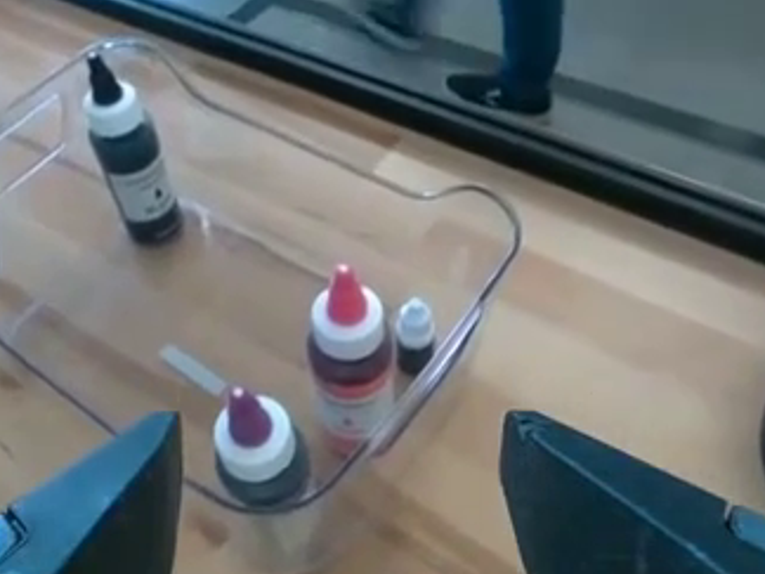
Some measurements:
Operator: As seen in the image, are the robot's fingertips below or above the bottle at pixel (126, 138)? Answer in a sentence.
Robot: The robot's fingertips appear below the bottle at pixel (126, 138) in the image.
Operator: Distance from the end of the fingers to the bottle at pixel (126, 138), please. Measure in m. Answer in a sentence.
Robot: The bottle at pixel (126, 138) is located 0.319 m from the end effector's fingertips.
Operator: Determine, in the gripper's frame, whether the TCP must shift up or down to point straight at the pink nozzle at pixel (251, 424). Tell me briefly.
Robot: It's down in the gripper's frame.
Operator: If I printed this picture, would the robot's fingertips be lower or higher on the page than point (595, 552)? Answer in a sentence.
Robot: In the picture, the robot's fingertips appear higher than point (595, 552).
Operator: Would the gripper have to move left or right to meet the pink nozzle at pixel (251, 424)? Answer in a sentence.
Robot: The side of the gripper that the pink nozzle at pixel (251, 424) is on is the left.
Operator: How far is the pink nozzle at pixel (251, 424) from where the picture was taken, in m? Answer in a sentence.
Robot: The distance between the lens and the pink nozzle at pixel (251, 424) is 0.260 m.
